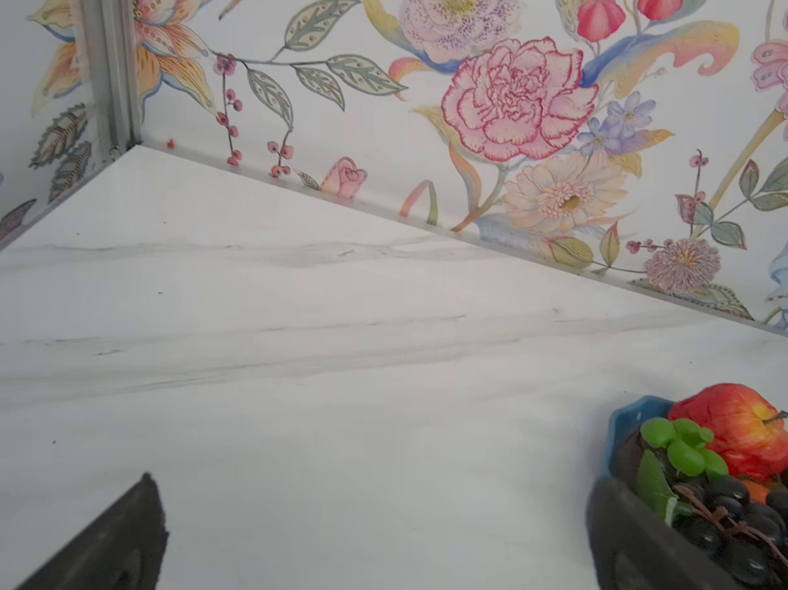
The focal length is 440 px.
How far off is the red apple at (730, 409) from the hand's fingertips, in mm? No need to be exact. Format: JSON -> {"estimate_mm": 341}
